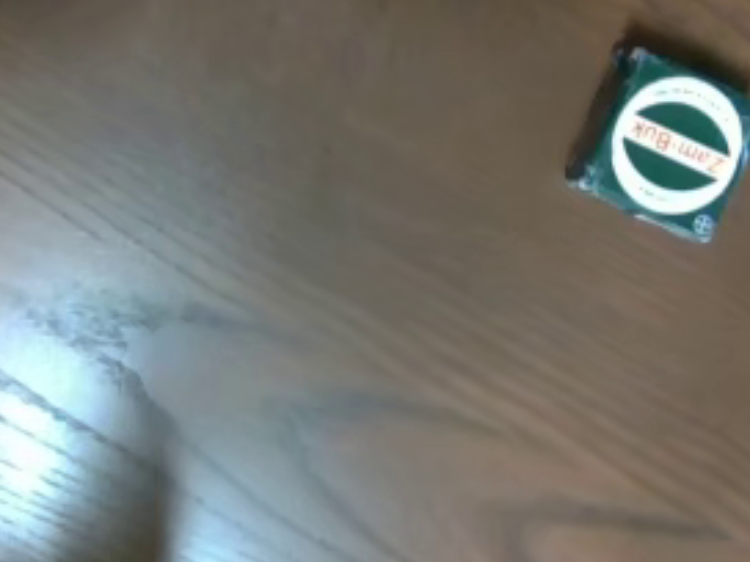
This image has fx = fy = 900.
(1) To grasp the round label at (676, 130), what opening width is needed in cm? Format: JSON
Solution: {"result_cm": 5.3}
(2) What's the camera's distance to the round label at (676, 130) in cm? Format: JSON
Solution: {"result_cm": 36.2}
